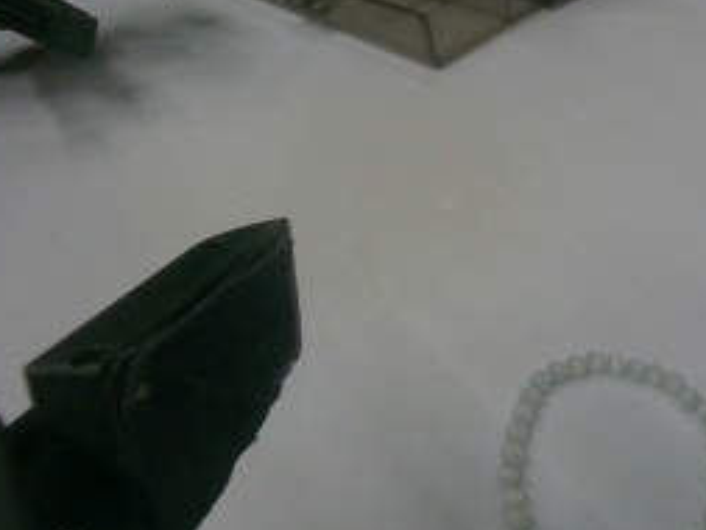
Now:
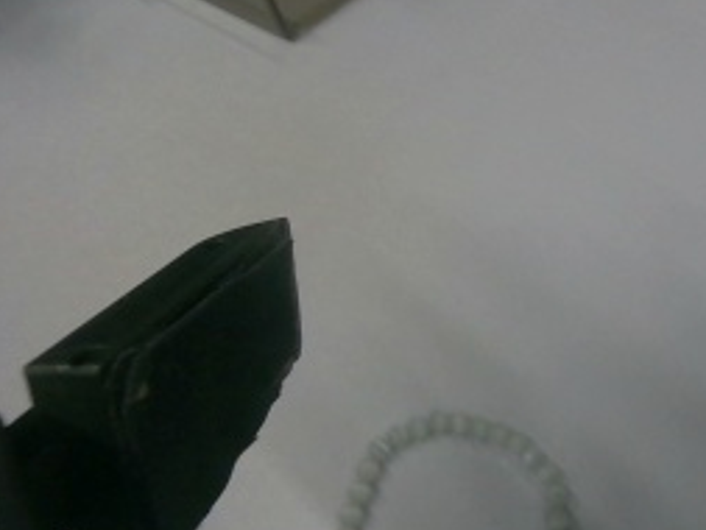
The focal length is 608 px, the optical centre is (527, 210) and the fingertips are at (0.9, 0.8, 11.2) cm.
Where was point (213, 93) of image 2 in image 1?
[371, 106]
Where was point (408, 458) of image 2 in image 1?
[566, 396]
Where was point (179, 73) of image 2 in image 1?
[342, 91]
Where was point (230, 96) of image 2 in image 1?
[386, 108]
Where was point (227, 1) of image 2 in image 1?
[381, 39]
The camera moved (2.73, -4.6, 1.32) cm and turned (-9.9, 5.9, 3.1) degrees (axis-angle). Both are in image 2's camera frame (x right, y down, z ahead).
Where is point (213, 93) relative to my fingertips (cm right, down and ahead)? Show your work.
Same point in image 1: (371, 106)
Lens distortion: small
Corrected for the turn = (371, 106) rotated by (9.9, -5.9, -3.1) degrees = (284, -1)
Parallax in y = -1 − 93 = -94 px
Pixels from centre = -1 − 210 = -211 px
Depth = (focal length × move down − pixels from centre × move ahead) / parallax = (608 × (-4.6) − (-211) × 1.32) / (-94) = (-2796.8 − (-278.52)) / (-94) = -2518.28 / (-94) = 26.8 cm
Right of the camera ≈ -14.0 cm
Down from the camera ≈ -5.2 cm
From the fingertips = (right, down, depth) − fingertips = (-14.0, -5.2, 26.8) − (0.9, 0.8, 11.2) = (-14.9, -6.0, 15.6) cm
Would the fingertips close on that exact spot? no
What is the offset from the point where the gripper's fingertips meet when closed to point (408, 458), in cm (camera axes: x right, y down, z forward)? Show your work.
Same point in image 1: (566, 396)
Lens distortion: small
Corrected for the turn = (566, 396) rotated by (9.9, -5.9, -3.1) degrees = (510, 285)
Parallax in y = 285 − 458 = -173 px
Pixels from centre = 285 − 210 = 75 px
Depth = (focal length × move down − pixels from centre × move ahead) / parallax = (608 × (-4.6) − 75 × 1.32) / (-173) = (-2796.8 − 99) / (-173) = -2895.8 / (-173) = 16.7 cm
Right of the camera = (x − centre x) × depth / focal length = (408 − 527) × 16.7 / 608 = -3.3 cm
Down from the camera = (y − centre y) × depth / focal length = (458 − 210) × 16.7 / 608 = 6.8 cm
From the fingertips = (right, down, depth) − fingertips = (-3.3, 6.8, 16.7) − (0.9, 0.8, 11.2) = (-4.2, 6.0, 5.5) cm
Would the fingertips close on that exact spot? no
